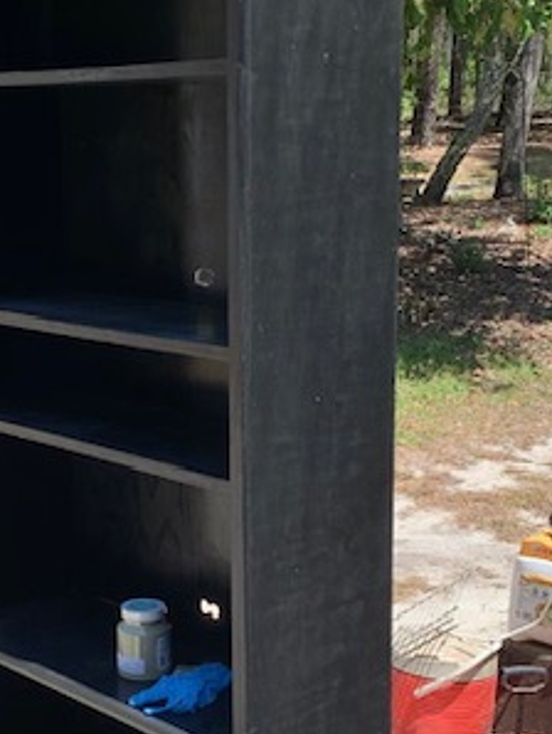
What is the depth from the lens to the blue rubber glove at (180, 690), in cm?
250.8
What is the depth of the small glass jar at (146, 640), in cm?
264.5
